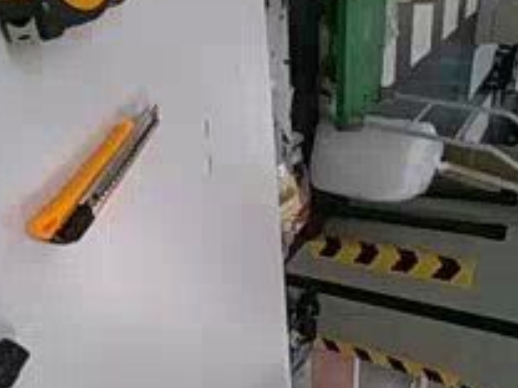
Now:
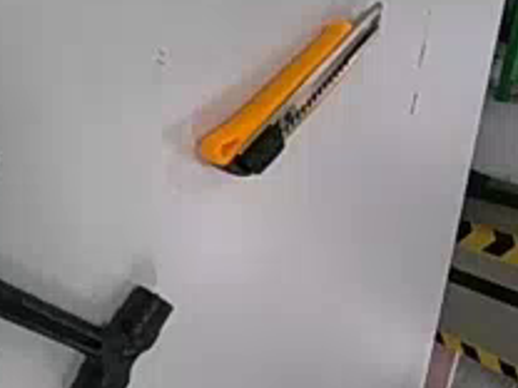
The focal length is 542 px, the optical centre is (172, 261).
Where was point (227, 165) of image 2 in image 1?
[52, 238]
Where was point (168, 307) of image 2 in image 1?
[25, 353]
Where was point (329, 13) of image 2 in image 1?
[118, 117]
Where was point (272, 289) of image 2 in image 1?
[119, 325]
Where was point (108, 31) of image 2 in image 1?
out of view
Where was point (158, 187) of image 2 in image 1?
[1, 263]
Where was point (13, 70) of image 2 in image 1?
out of view
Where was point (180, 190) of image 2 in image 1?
[20, 261]
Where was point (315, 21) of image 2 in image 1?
[106, 123]
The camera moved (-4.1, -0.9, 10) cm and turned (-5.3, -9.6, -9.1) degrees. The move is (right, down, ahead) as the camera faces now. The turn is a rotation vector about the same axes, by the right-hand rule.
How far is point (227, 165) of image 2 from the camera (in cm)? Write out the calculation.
Same point in image 1: (52, 238)
Lens distortion: small
With the camera's turn undone = (52, 238) rotated by (5.3, 9.6, 9.1) degrees = (153, 177)
Parallax in x = 153 - 227 = -74 px
Pixels from centre = 153 - 172 = -19 px
Depth = (focal length · move right - pixels from centre · move ahead) / parallax = (542 · (-4.1) - (-19) · 10) / (-74) = (-2222.2 - (-190)) / (-74) = -2032.2 / (-74) = 27.5 cm
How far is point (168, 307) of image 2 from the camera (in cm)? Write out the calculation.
Same point in image 1: (25, 353)
Lens distortion: small
With the camera's turn undone = (25, 353) rotated by (5.3, 9.6, 9.1) degrees = (112, 284)
Parallax in x = 112 - 168 = -56 px
Pixels from centre = 112 - 172 = -60 px
Depth = (focal length · move right - pixels from centre · move ahead) / parallax = (542 · (-4.1) - (-60) · 10) / (-56) = (-2222.2 - (-600)) / (-56) = -1622.2 / (-56) = 29.0 cm
